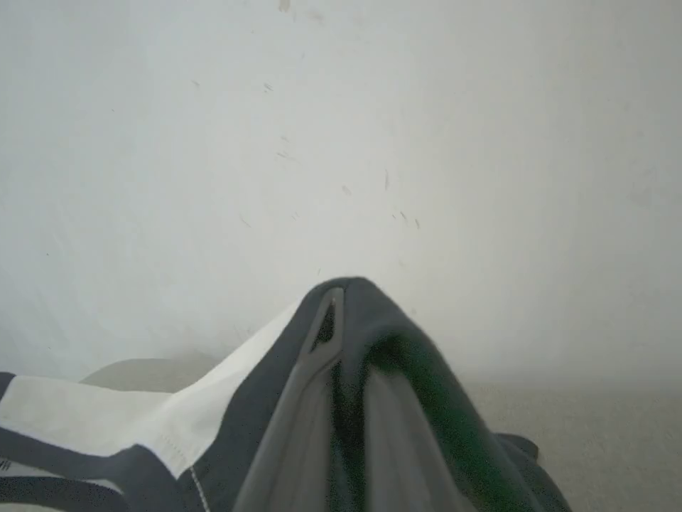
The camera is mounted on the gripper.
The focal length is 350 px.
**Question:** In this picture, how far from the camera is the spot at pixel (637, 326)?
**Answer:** 17.6 in

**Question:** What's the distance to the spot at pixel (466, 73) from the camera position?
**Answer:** 14.9 in

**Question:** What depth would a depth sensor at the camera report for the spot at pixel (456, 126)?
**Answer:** 16.1 in

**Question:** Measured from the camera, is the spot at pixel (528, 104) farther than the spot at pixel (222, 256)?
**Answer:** no

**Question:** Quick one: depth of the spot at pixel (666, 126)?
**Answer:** 13.3 in

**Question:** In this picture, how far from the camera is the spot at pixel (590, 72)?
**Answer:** 13.4 in

